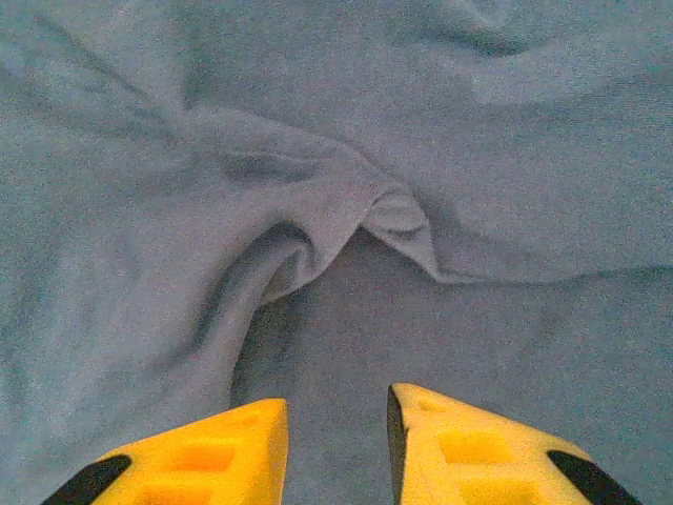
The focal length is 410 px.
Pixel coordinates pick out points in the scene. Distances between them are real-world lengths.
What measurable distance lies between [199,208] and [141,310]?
1.65 inches

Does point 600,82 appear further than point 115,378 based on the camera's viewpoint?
No

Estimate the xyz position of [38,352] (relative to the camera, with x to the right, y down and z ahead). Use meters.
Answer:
(-0.108, 0.037, 0.151)

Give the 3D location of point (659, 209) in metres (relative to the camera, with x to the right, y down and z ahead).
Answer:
(0.098, -0.013, 0.122)

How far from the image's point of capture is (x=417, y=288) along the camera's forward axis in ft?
0.43

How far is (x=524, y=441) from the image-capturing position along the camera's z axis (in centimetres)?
6.6

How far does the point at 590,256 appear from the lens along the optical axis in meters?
0.12

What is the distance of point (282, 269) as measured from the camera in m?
0.14

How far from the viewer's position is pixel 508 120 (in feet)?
0.42

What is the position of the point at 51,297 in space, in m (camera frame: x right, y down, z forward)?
(-0.102, 0.016, 0.150)

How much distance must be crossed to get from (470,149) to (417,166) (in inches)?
0.66

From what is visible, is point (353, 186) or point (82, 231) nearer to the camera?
point (353, 186)

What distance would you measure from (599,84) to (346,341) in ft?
0.36

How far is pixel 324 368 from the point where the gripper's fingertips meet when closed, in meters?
0.04

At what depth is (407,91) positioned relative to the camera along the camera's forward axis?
13.1 cm

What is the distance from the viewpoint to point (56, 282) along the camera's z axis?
149mm

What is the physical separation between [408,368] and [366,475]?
3.9 cm

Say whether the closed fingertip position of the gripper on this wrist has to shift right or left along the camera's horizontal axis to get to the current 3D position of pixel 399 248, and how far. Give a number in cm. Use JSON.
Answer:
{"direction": "right", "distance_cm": 2.0}

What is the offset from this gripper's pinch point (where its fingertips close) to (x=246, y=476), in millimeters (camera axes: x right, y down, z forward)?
(-13, -3, -34)

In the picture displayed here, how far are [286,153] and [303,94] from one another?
0.02m

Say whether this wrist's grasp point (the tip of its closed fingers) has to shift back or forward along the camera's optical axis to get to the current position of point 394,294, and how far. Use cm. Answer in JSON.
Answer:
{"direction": "forward", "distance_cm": 3.9}

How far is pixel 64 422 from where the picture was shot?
150 millimetres

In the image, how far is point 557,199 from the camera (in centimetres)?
12.6

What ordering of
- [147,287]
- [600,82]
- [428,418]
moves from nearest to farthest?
[428,418] < [600,82] < [147,287]

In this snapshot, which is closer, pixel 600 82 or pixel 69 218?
pixel 600 82

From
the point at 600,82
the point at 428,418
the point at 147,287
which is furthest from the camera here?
the point at 147,287
